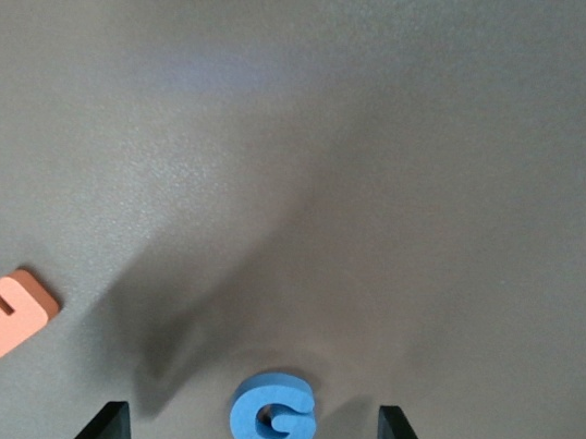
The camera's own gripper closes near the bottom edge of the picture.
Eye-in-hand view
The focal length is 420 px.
**Does the orange letter located at 5,316 lie on the left-hand or right-hand side of the gripper?**
Easy: left.

**What left/right and up/down correction puts the small blue letter located at 281,433 dead ahead of the jaws (mm)?**
Jog 10 mm right and 0 mm down.

**From the wrist camera's point of view, how high or low is the orange letter located at 5,316 relative to the gripper's aim (mm)?**
Around 48 mm up, I think.

